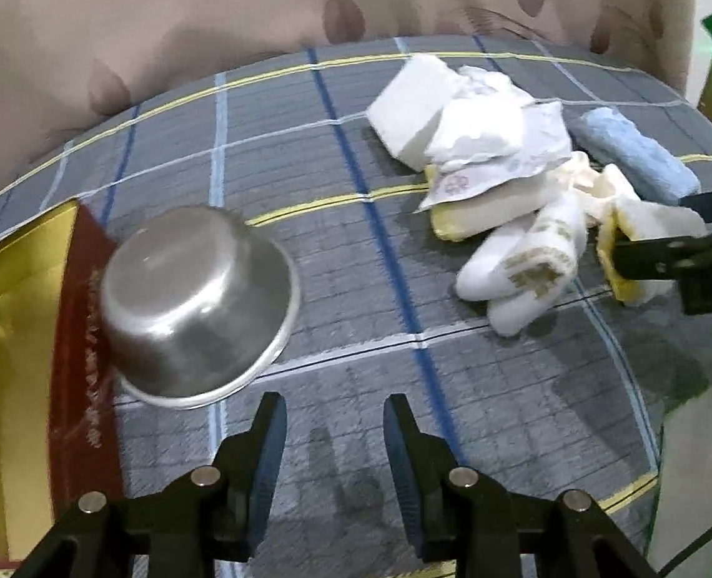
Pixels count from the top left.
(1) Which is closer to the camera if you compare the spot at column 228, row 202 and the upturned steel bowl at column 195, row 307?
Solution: Looks like the upturned steel bowl at column 195, row 307.
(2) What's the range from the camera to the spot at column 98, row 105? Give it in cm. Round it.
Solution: Roughly 34 cm from the viewpoint.
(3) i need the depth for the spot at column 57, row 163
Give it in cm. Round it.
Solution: The camera is 34 cm from the spot at column 57, row 163.
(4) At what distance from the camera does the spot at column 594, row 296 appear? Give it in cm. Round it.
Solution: I'd say 19 cm.
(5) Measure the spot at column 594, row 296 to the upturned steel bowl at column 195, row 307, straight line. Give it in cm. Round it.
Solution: They're about 21 cm apart.
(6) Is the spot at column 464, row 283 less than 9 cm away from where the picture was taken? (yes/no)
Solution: no
